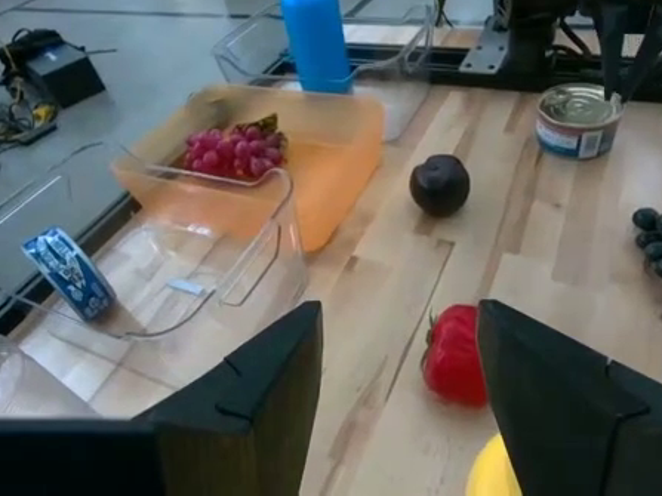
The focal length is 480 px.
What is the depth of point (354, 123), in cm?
55.0
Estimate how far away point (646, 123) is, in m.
0.533
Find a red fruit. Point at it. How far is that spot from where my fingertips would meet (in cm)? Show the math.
Where the fingertips would meet: at (404, 317), depth ≈ 11.0 cm
Red fruit: at (452, 370), depth ≈ 30.7 cm
Forward = object depth - fingertip depth = 30.7 - 11.0 = 19.7 cm
Right of the fingertips ≈ 4.9 cm
Down from the fingertips ≈ 6.9 cm
Total distance = √(forward² + right² + down²) = √(19.7² + 4.9² + 6.9²) = 21.4 cm
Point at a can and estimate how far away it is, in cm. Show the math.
Position in the image: (578, 119)
Opposite edges: (538, 113), (617, 127)
Size in pixels = √((617 - 538)² + (127 - 113)²) = 80 px
Actual size ≈ 7.8 cm
Depth = focal length × actual size / size in pixels = 480 × 7.8 / 80 = 46.8 cm
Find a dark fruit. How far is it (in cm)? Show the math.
Position in the image: (439, 184)
Opposite edges: (419, 206), (461, 164)
Size in pixels = √((461 - 419)² + (206 - 164)²) = 59 px
Actual size ≈ 5.6 cm
Depth = focal length × actual size / size in pixels = 480 × 5.6 / 59 = 45.6 cm
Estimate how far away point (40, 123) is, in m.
2.628
